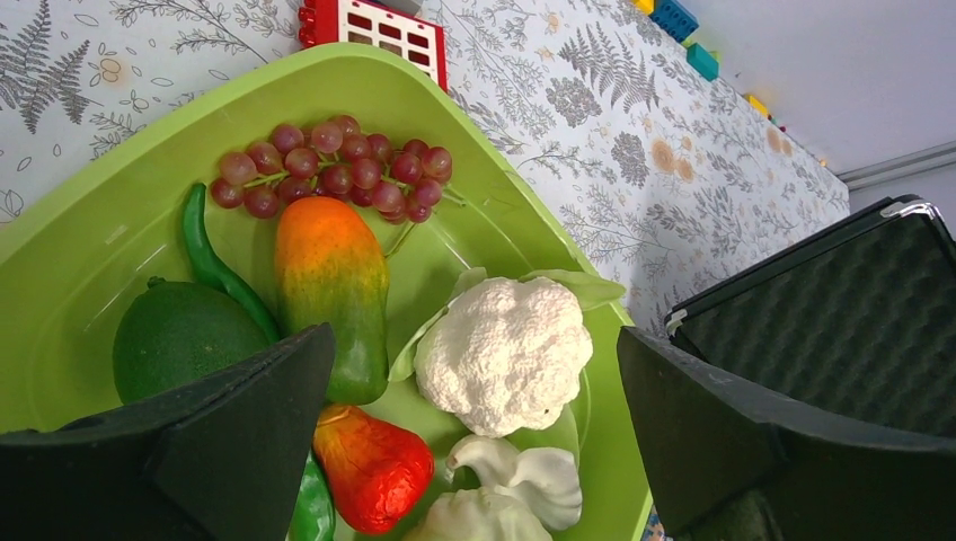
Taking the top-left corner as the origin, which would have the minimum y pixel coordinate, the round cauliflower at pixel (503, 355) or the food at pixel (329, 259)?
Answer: the food
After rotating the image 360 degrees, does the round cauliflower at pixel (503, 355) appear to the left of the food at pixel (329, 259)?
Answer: no
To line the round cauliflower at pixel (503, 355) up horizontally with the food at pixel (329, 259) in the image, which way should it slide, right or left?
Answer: left
